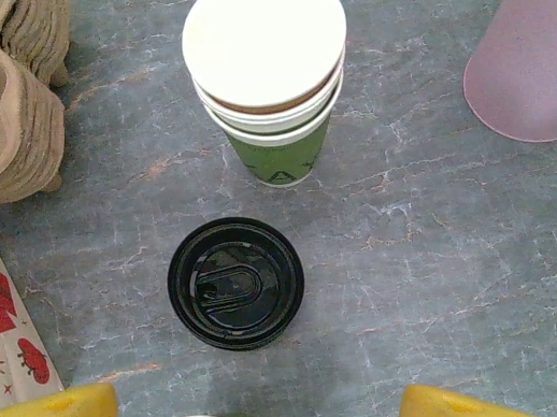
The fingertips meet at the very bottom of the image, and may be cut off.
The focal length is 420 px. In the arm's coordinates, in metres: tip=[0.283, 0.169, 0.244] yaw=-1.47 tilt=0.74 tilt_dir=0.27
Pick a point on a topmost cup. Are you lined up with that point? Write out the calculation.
Topmost cup: at (261, 51)
Going straight down, the gripper lands at: (306, 376)
Offset right in the image: about -0.010 m
Offset up in the image: about 0.168 m
Image right, in the arm's axes = (cos(yaw), sin(yaw)) = (cos(-1.47), sin(-1.47)) = (0.101, -0.995)
Image up, in the arm's axes = (-sin(yaw), cos(yaw)) = (0.995, 0.101)
Move = offset right * image right + offset up * image up = -0.010 * (0.101, -0.995) + 0.168 * (0.995, 0.101) = (0.166, 0.027) m
Goal = tip + move = (0.283, 0.169) + (0.166, 0.027) = (0.449, 0.196) m
Distance to move = sqrt(0.166^2 + 0.027^2) = 0.168 m
Lined up (within 0.02 m)? 0.168 >= 0.02, so no
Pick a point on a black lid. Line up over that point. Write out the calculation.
Black lid: at (236, 276)
Going straight down, the gripper lands at: (306, 376)
Offset right in the image: about -0.045 m
Offset up in the image: about 0.070 m
Image right, in the arm's axes = (cos(yaw), sin(yaw)) = (cos(-1.47), sin(-1.47)) = (0.101, -0.995)
Image up, in the arm's axes = (-sin(yaw), cos(yaw)) = (0.995, 0.101)
Move = offset right * image right + offset up * image up = -0.045 * (0.101, -0.995) + 0.070 * (0.995, 0.101) = (0.065, 0.052) m
Goal = tip + move = (0.283, 0.169) + (0.065, 0.052) = (0.348, 0.221) m
Distance to move = sqrt(0.065^2 + 0.052^2) = 0.083 m
Lined up before moving (within 0.02 m)? 0.083 >= 0.02, so no
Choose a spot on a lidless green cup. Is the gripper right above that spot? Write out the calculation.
Lidless green cup: at (281, 159)
Going straight down, the gripper lands at: (306, 376)
Offset right in the image: about -0.009 m
Offset up in the image: about 0.142 m
Image right, in the arm's axes = (cos(yaw), sin(yaw)) = (cos(-1.47), sin(-1.47)) = (0.101, -0.995)
Image up, in the arm's axes = (-sin(yaw), cos(yaw)) = (0.995, 0.101)
Move = offset right * image right + offset up * image up = -0.009 * (0.101, -0.995) + 0.142 * (0.995, 0.101) = (0.140, 0.023) m
Goal = tip + move = (0.283, 0.169) + (0.140, 0.023) = (0.423, 0.192) m
Distance to move = sqrt(0.140^2 + 0.023^2) = 0.142 m
Lined up (within 0.02 m)? 0.142 >= 0.02, so no
